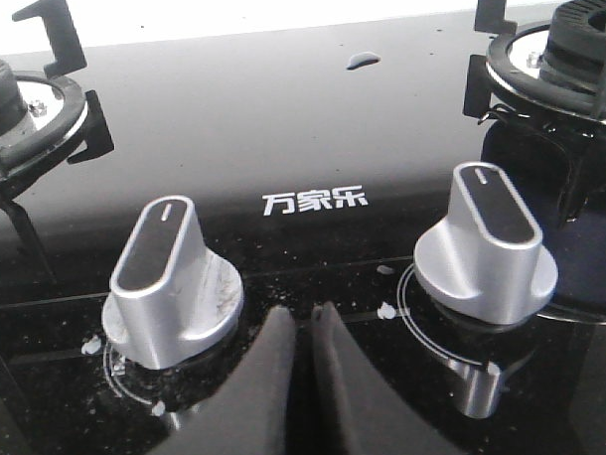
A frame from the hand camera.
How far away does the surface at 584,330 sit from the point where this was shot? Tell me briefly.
Somewhere near 15.7 cm.
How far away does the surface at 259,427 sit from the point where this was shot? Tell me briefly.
Somewhere near 6.3 cm.
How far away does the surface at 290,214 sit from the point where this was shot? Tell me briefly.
Somewhere near 21.8 cm.
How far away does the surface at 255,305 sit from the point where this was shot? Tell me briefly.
Somewhere near 17.7 cm.
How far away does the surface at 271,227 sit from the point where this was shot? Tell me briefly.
Somewhere near 21.2 cm.
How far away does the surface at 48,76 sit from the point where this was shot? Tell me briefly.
Somewhere near 34.5 cm.
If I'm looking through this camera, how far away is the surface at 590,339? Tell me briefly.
15.4 cm from the camera.
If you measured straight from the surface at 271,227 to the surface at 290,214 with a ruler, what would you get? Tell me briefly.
Best guess: 1.2 cm.
